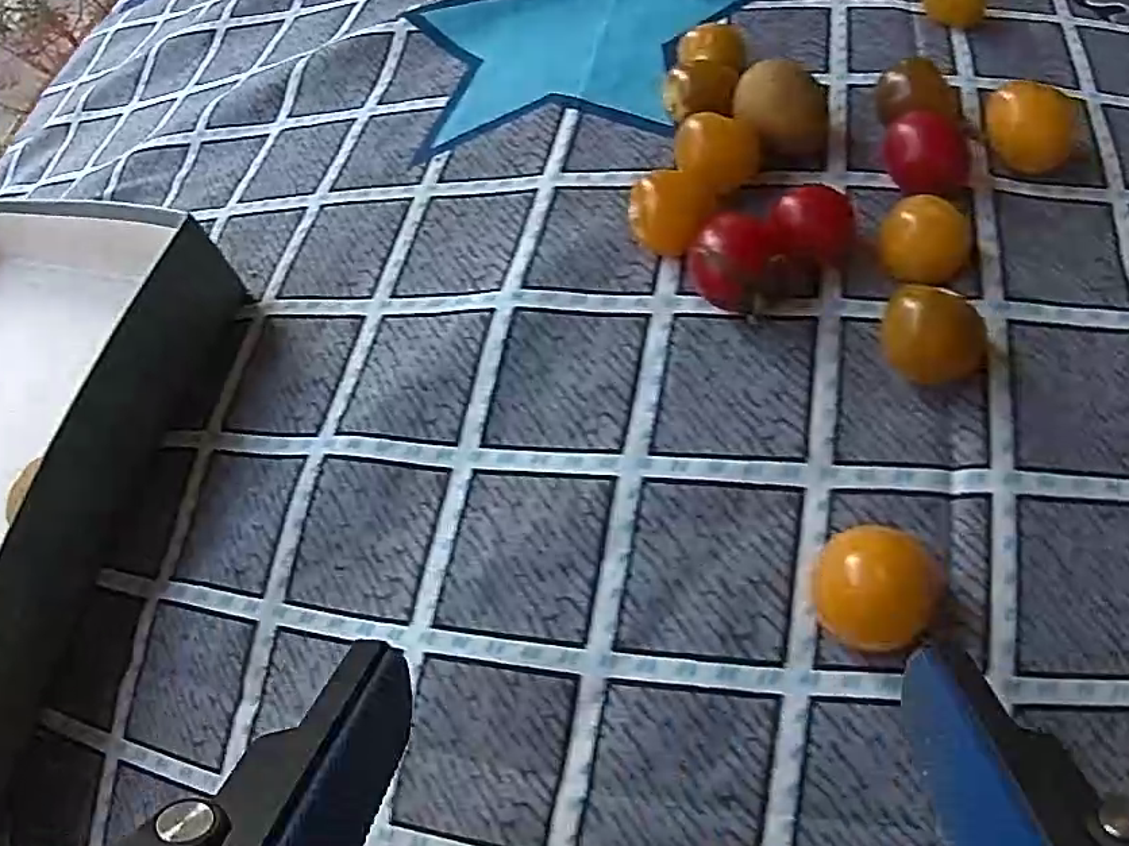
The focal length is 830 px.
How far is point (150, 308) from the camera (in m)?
0.192
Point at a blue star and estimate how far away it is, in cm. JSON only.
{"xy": [588, 33], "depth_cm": 25.8}
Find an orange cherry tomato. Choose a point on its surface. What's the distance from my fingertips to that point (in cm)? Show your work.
Where the fingertips would meet: at (660, 669), depth ≈ 12.9 cm
Orange cherry tomato: at (670, 203), depth ≈ 19.2 cm
Forward = object depth - fingertip depth = 19.2 - 12.9 = 6.3 cm
Right of the fingertips ≈ 0.3 cm
Down from the fingertips ≈ -9.3 cm
Total distance = √(forward² + right² + down²) = √(6.3² + 0.3² + (-9.3)²) = 11.2 cm
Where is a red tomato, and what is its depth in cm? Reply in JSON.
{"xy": [925, 149], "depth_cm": 18.6}
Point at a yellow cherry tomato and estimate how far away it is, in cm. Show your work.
Location: (879, 587)
Edge pixels: (877, 525), (877, 651)
Size in the image = 651 - 525 = 126 px
Actual size ≈ 2.3 cm
Distance from the camera = focal length · actual size / size in the image = 830 · 2.3 / 126 = 15.2 cm
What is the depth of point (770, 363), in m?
0.185
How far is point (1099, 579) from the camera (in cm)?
14.9
